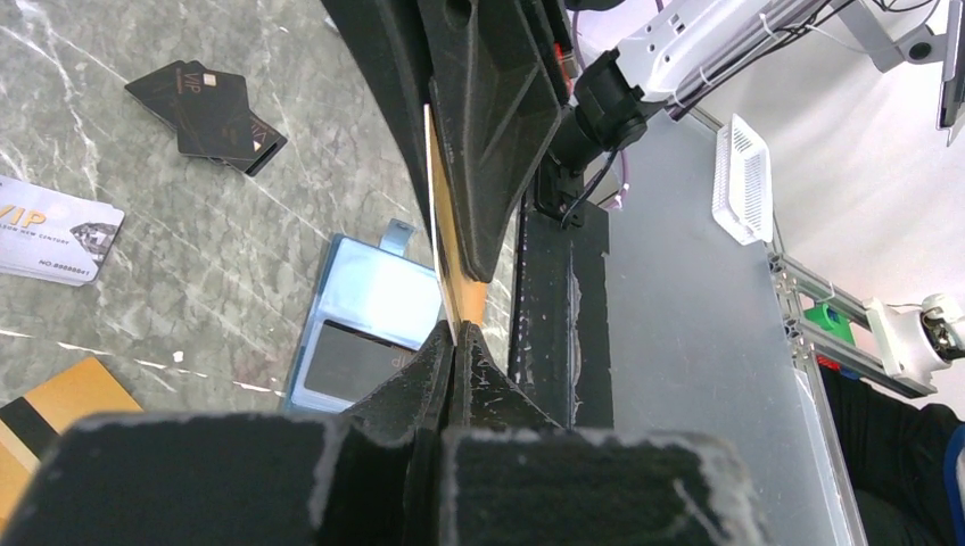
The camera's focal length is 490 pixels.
1. To put the dark card at pixel <212, 114> dead centre, is aiming the camera a bit more to the right the correct fix?
no
2. In standard image coordinates, where y grows downward, which of the white VIP card at pixel <58, 228> or the dark card at pixel <212, 114> has the larger y value?
the white VIP card
3. Would a robot that believes the white VIP card at pixel <58, 228> is further left than the dark card at pixel <212, 114> in this view be mistaken?
no
4. To crop the dark card at pixel <212, 114> out of the photo while keeping the white VIP card at pixel <58, 228>, which edge should you trim from: top or bottom?
top
